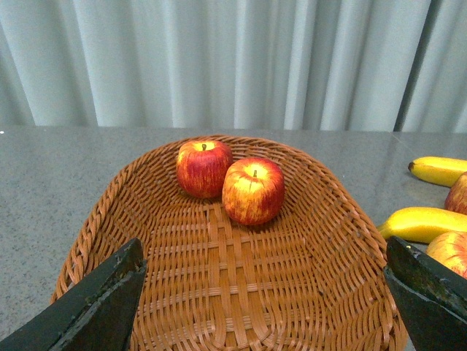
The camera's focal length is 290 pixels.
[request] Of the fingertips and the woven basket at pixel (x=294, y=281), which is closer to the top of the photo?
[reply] The fingertips are nearer the top of the photo than the woven basket at pixel (x=294, y=281).
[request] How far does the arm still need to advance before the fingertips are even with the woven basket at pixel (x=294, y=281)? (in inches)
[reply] The forward distance from the fingertips along the gripper's pointing direction to the woven basket at pixel (x=294, y=281) is 4.1 in.
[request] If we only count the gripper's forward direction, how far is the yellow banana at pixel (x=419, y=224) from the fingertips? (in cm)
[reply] Along where the gripper points, the separation between its tips and the yellow banana at pixel (x=419, y=224) is 16.8 cm.
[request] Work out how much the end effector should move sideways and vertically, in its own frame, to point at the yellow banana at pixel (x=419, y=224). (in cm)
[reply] The alignment correction needed for the yellow banana at pixel (x=419, y=224) in the gripper's own frame is 19.2 cm right and 12.8 cm down.
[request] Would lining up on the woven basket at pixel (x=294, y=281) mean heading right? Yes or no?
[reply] yes
